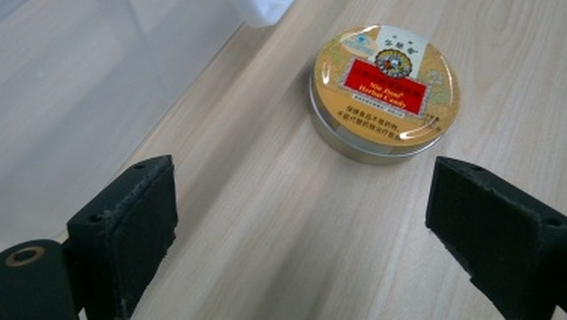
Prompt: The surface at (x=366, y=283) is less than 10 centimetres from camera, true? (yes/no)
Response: No

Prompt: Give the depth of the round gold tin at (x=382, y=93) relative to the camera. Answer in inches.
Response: It's 6.0 inches away.

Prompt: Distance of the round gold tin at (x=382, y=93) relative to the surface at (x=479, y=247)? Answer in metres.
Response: 0.091 metres

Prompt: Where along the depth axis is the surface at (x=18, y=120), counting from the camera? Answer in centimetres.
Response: Close to 15.8 centimetres.

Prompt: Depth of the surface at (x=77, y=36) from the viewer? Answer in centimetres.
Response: The camera is 18.1 centimetres from the surface at (x=77, y=36).

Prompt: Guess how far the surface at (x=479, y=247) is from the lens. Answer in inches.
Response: That's 3.1 inches.

